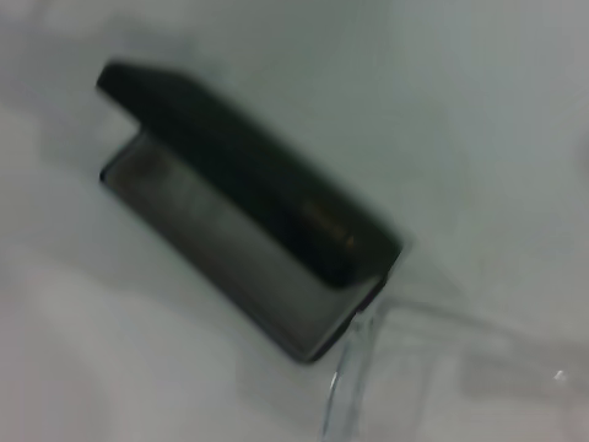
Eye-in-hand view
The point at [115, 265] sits 41.6 centimeters from the camera.
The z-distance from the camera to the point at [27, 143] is 45.3 centimeters.
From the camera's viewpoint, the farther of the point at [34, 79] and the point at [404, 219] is the point at [34, 79].
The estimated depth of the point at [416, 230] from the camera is 38.2 centimeters.
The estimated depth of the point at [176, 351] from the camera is 39.5 centimeters.
